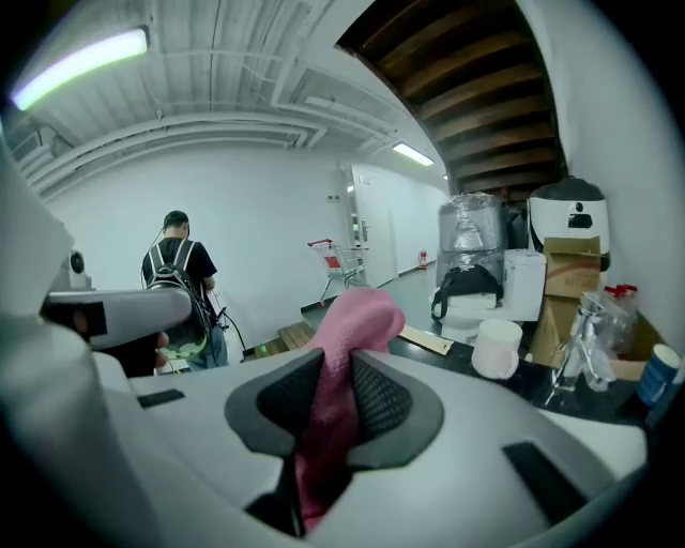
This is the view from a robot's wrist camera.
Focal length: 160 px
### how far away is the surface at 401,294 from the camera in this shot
Approx. 88.4 in

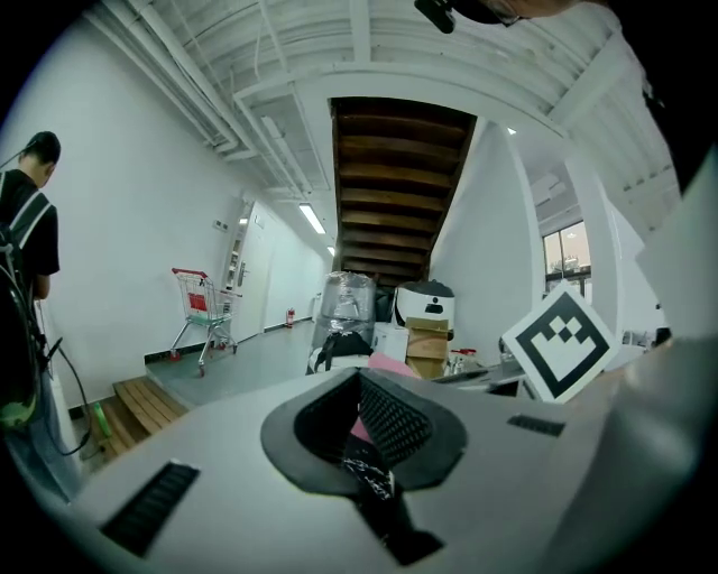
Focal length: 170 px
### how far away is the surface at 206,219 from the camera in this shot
Approx. 55.4 in

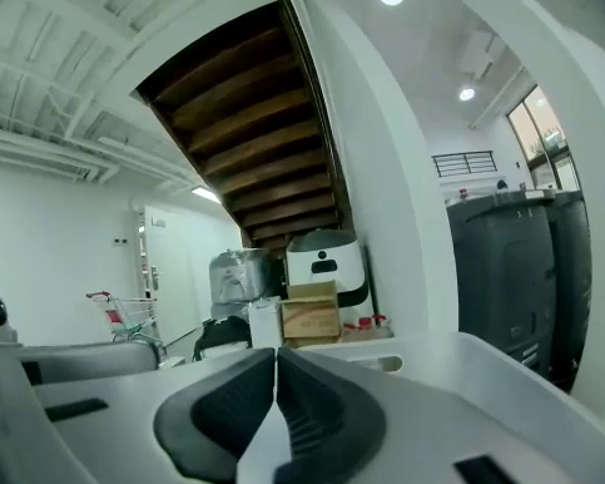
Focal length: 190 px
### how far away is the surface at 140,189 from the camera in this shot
Approx. 84.2 in

